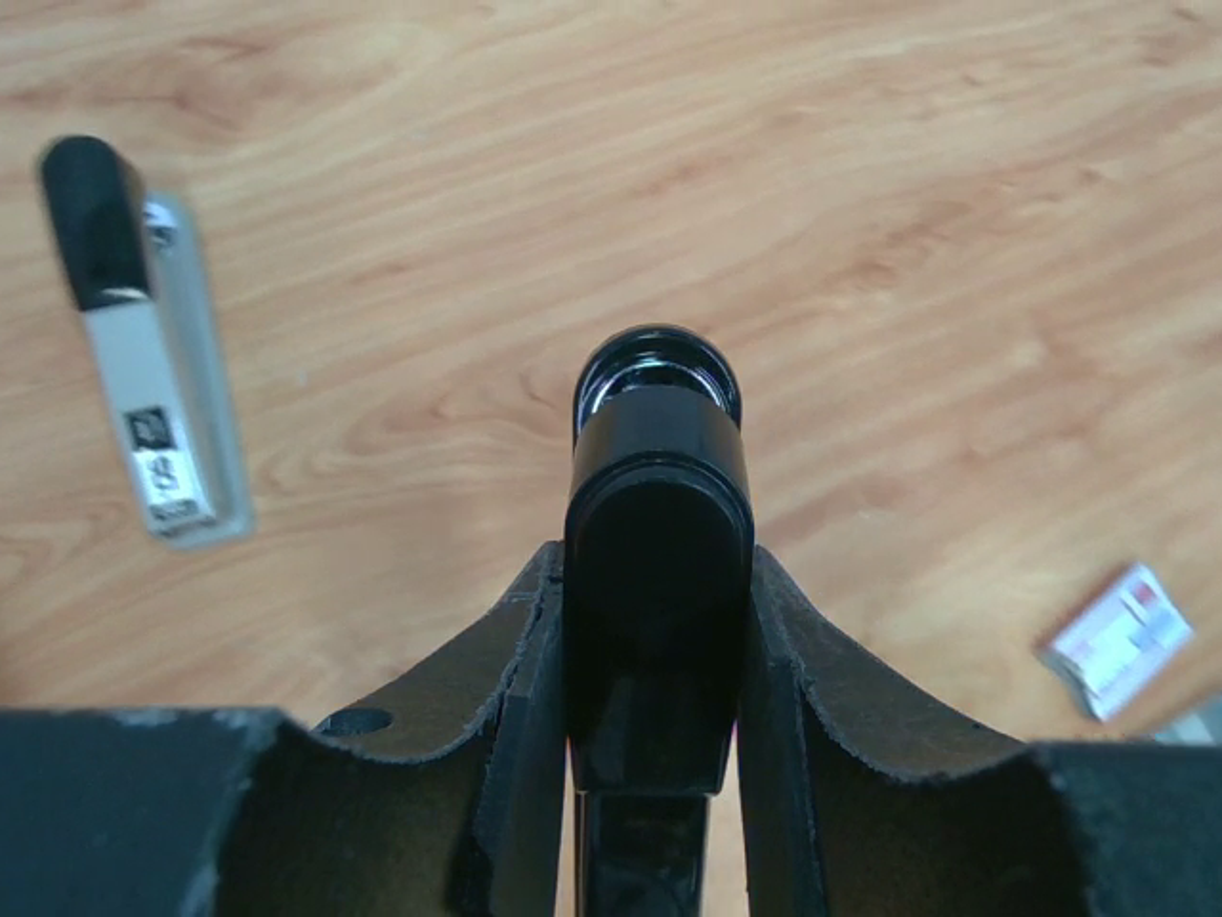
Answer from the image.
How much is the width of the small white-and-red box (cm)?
4.2cm.

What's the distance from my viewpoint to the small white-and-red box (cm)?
37.5cm.

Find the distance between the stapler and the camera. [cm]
11.6cm.

